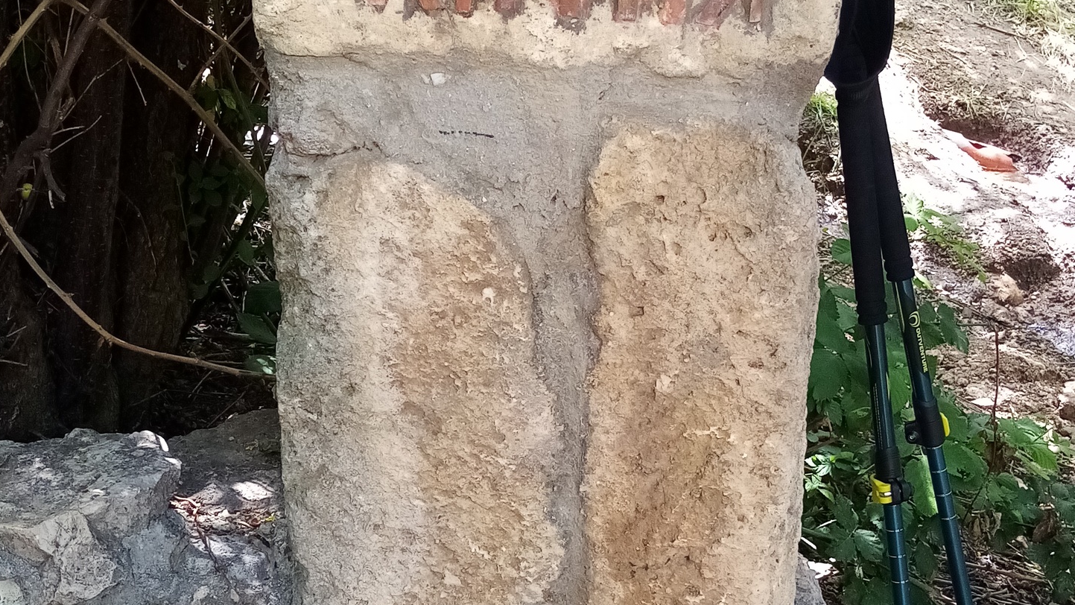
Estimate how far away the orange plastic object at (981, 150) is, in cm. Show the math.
Endpoints: (948, 136), (1015, 159)
Real size ≈ 23.9 cm
Apparent size = √((1015 - 948)² + (159 - 136)²) = 71 px
Focal length ≈ 1660 px
Distance = focal length × real size / apparent size = 1660 × 23.9 / 71 = 558.8 cm
